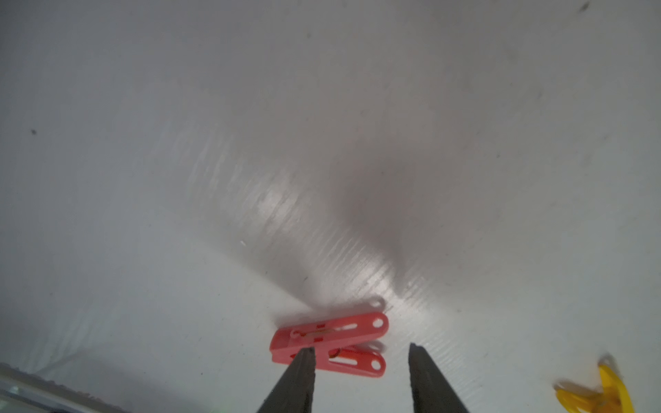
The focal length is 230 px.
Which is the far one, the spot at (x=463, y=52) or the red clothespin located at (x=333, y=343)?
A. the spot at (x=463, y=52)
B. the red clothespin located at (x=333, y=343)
B
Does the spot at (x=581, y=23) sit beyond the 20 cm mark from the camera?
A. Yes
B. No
B
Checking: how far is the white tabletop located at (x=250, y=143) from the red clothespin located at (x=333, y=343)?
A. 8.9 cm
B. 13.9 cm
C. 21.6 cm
A
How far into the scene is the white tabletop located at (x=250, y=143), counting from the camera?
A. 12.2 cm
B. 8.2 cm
B
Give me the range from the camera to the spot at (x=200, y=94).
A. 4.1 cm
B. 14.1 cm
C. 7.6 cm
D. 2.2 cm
C
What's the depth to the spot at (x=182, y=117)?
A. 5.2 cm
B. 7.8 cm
B
